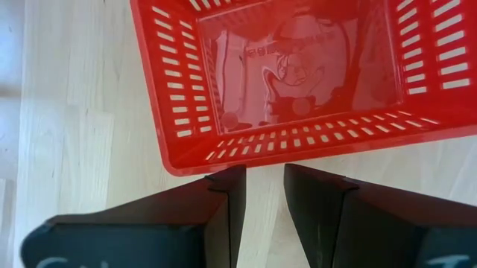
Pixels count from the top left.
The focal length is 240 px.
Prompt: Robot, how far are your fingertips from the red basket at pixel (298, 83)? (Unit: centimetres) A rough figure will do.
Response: 9

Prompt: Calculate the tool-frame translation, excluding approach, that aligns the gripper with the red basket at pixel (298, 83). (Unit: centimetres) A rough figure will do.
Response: 3 to the right, 3 up

